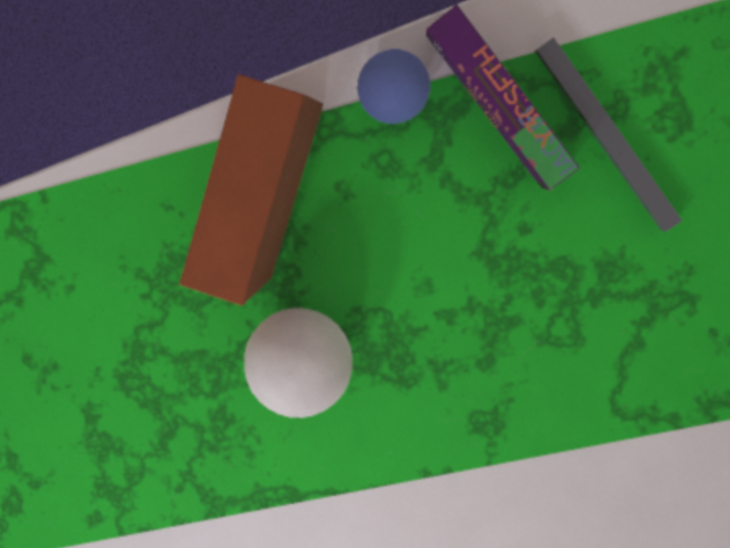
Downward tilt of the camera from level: 80 degrees
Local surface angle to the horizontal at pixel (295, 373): 7 degrees
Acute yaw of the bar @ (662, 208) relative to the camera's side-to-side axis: 54 degrees
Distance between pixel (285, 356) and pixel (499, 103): 189mm
